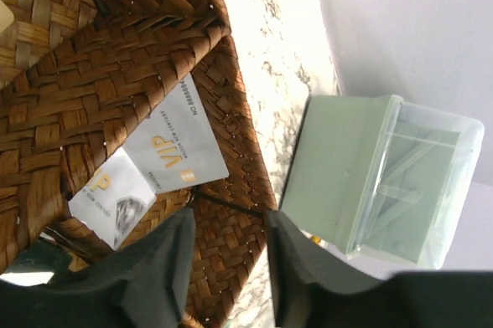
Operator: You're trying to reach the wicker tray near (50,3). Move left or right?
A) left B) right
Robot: A) left
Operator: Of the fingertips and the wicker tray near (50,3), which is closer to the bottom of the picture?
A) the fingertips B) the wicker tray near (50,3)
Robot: A) the fingertips
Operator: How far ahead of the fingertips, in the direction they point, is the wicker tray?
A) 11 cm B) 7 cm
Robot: B) 7 cm
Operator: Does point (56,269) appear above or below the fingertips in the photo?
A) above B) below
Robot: B) below
